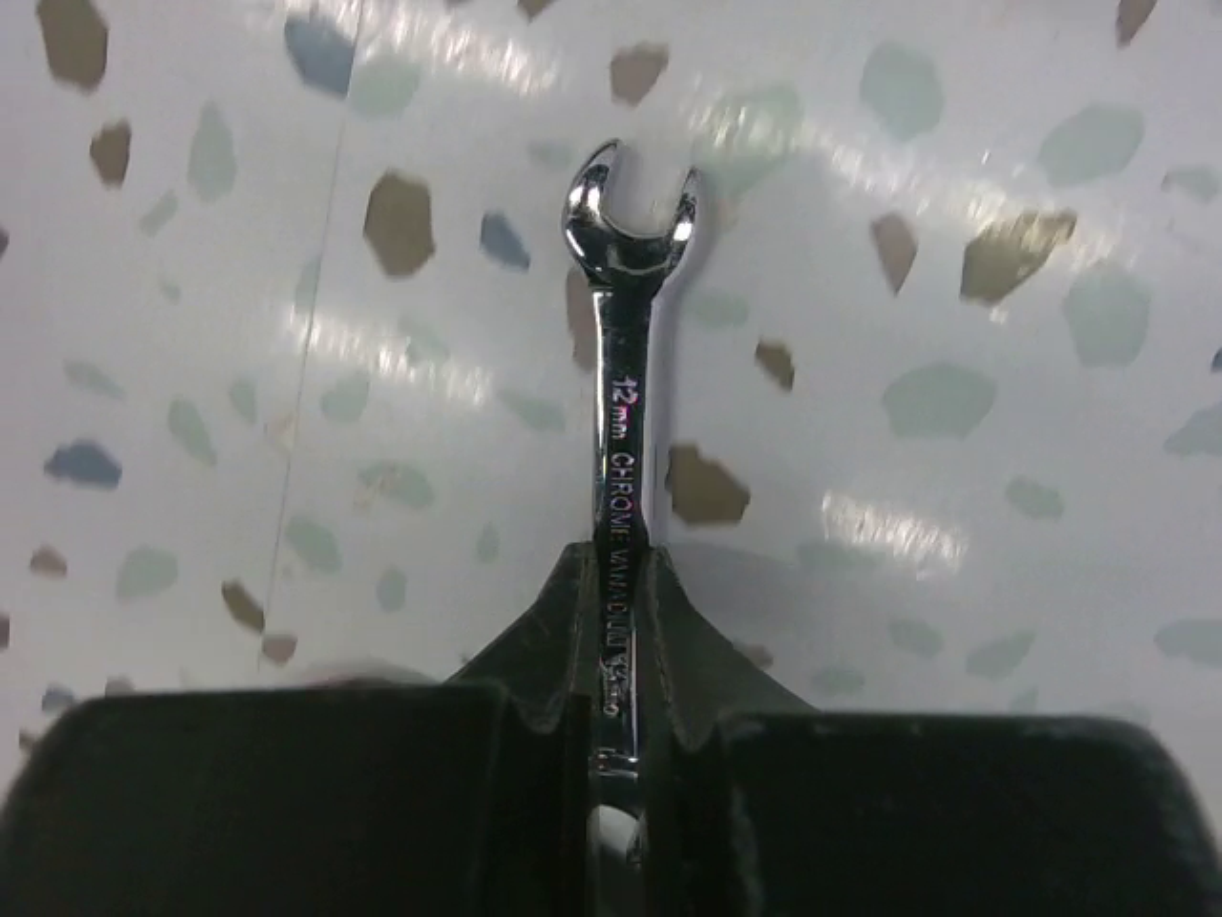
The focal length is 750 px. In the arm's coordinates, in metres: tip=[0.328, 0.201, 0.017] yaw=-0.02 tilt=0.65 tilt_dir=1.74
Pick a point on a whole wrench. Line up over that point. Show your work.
Whole wrench: pixel (621, 440)
Spot straight below the gripper: (624, 548)
Gap right in the picture: about 0.001 m
Gap up in the picture: about 0.024 m
Picture right, in the arm's axes = (cos(yaw), sin(yaw)) = (cos(-0.02), sin(-0.02)) = (1.000, -0.020)
Picture up, in the arm's axes = (-sin(yaw), cos(yaw)) = (0.020, 1.000)
Move = gap right * picture right + gap up * picture up = 0.001 * (1.000, -0.020) + 0.024 * (0.020, 1.000) = (0.001, 0.024) m
Goal = tip + move = (0.328, 0.201) + (0.001, 0.024) = (0.329, 0.225) m
Distance to move = sqrt(0.001^2 + 0.024^2) = 0.024 m
Already lined up (within 0.02 m)? 0.024 >= 0.02, so no
